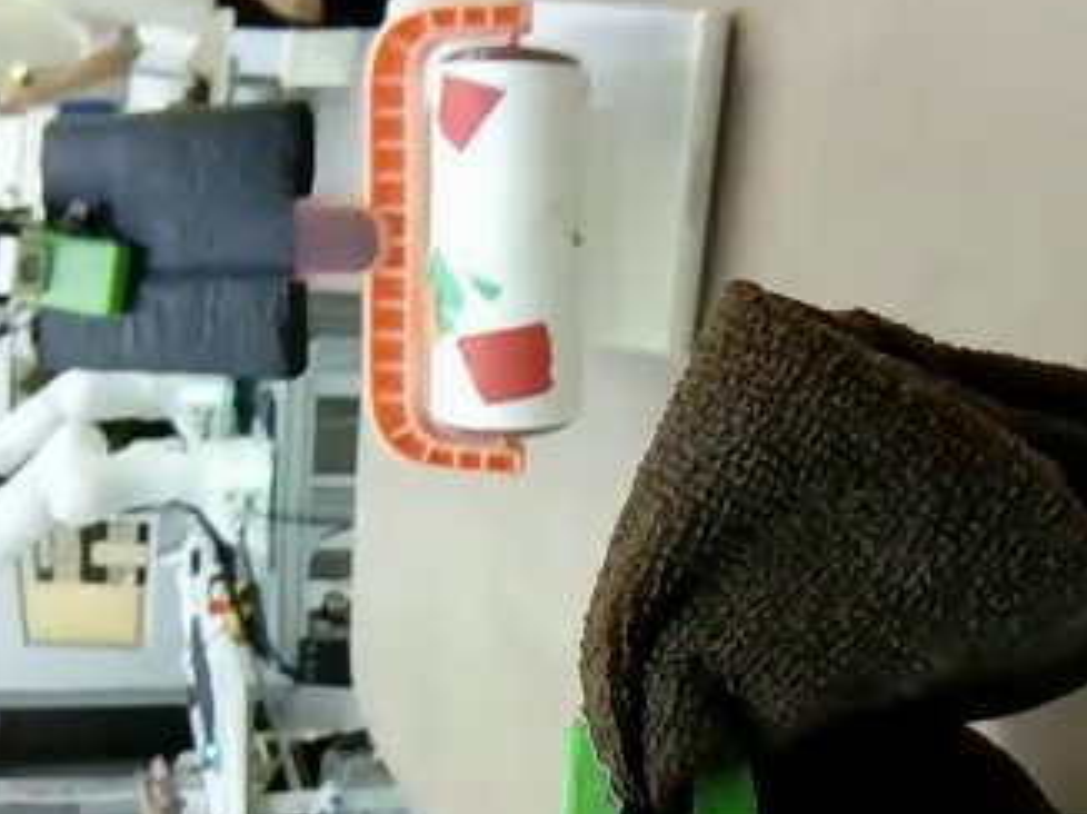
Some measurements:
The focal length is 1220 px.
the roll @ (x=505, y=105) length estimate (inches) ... 4
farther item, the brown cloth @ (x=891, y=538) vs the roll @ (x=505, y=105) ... roll
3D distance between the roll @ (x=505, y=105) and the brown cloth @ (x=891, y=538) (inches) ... 9
